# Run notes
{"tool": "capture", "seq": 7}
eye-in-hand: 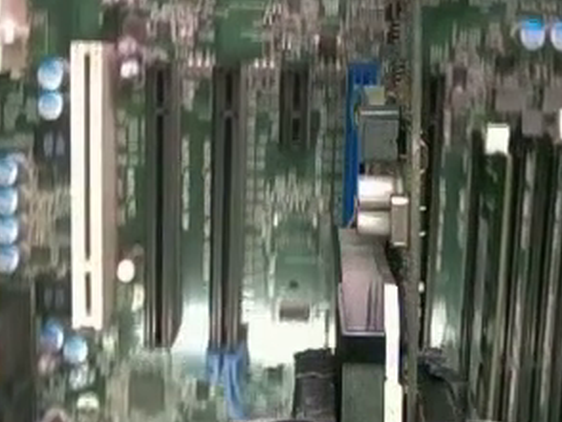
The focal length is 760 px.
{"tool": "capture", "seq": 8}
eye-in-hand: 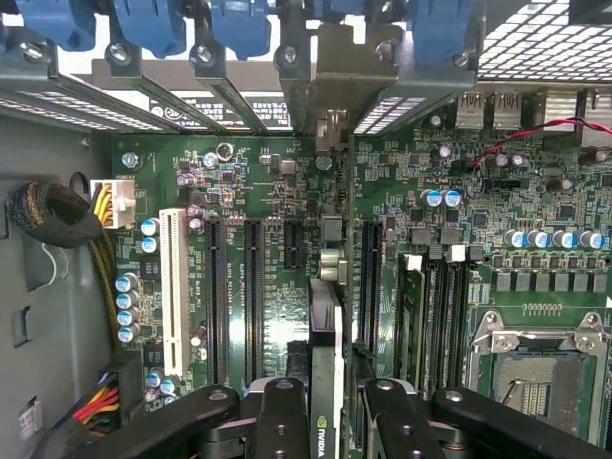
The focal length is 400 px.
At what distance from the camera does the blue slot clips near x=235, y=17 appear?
Depth: 8.0 cm.
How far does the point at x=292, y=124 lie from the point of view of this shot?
Around 17.4 cm.
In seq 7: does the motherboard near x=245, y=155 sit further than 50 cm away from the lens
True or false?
False
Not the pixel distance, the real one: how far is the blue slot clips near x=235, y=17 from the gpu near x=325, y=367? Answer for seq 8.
About 9.8 cm, straight-line.
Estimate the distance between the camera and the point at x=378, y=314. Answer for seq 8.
Its depth is about 20.9 cm.
